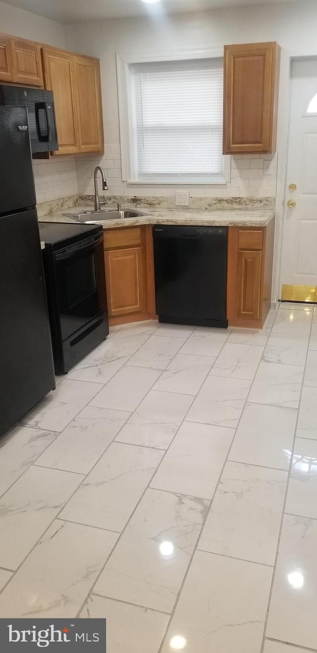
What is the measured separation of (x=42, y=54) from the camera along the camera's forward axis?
143 inches

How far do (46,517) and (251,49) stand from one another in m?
3.42

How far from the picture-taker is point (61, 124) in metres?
3.98

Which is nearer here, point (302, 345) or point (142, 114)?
point (302, 345)

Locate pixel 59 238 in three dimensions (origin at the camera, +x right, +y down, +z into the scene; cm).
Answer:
(-63, -57, 330)

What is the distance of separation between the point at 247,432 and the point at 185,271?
1754 millimetres

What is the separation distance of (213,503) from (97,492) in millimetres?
510

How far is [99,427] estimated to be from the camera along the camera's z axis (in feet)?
9.22

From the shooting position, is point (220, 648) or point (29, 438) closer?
point (220, 648)

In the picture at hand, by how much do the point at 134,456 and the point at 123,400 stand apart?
60 centimetres

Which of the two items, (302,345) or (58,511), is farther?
(302,345)

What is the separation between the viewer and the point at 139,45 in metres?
4.30

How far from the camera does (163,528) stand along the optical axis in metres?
2.05

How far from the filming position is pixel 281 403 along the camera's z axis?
3.01m

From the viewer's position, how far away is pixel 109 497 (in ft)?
7.36

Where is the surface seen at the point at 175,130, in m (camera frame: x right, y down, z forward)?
(0.15, -1.73, 4.52)

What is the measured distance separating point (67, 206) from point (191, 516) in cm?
332

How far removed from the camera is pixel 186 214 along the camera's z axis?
4.20 metres

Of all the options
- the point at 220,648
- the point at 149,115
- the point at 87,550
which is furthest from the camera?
the point at 149,115

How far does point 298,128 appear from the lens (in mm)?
4254

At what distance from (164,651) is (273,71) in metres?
3.69

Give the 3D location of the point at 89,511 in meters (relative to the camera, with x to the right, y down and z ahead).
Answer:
(-0.29, 0.77, 2.16)

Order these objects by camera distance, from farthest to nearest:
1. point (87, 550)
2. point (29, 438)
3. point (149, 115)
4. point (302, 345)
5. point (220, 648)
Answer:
1. point (149, 115)
2. point (302, 345)
3. point (29, 438)
4. point (87, 550)
5. point (220, 648)
